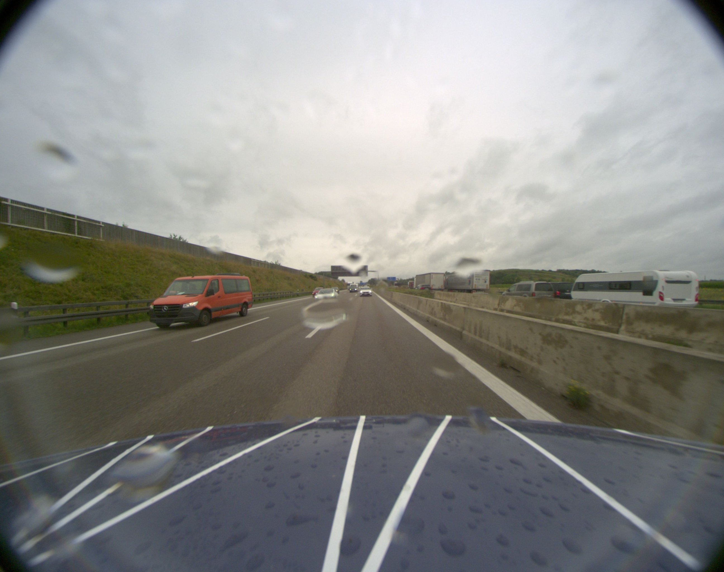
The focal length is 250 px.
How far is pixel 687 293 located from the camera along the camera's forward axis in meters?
14.0

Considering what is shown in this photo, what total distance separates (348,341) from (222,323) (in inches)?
325

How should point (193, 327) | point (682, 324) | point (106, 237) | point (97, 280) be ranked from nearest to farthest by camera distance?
point (682, 324), point (193, 327), point (97, 280), point (106, 237)

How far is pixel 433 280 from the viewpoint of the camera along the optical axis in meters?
44.9

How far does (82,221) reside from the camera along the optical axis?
22179 millimetres

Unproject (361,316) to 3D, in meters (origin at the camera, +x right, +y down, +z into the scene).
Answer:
(-0.09, 1.51, 14.15)

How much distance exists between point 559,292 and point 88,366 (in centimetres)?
2268

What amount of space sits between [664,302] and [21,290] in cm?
3556

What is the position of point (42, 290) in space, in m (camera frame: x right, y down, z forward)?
(-18.29, 0.09, 14.50)

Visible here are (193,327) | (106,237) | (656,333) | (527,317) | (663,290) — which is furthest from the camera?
(106,237)

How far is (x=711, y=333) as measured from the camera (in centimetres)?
480

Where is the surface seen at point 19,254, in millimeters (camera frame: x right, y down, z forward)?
(-21548, -2152, 15917)

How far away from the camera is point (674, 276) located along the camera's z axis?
14.0m

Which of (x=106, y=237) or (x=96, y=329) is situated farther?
(x=106, y=237)

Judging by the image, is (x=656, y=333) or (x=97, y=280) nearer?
(x=656, y=333)

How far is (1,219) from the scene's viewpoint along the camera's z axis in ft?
57.4

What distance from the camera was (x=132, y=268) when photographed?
22398 millimetres

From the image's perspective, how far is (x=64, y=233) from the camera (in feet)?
69.2

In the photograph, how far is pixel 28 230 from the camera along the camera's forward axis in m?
18.8

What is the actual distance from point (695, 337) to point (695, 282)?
48.5 ft

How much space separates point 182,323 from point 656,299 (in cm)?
2475

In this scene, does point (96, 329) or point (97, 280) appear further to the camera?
point (97, 280)

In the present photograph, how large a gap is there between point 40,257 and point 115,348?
54.8 feet
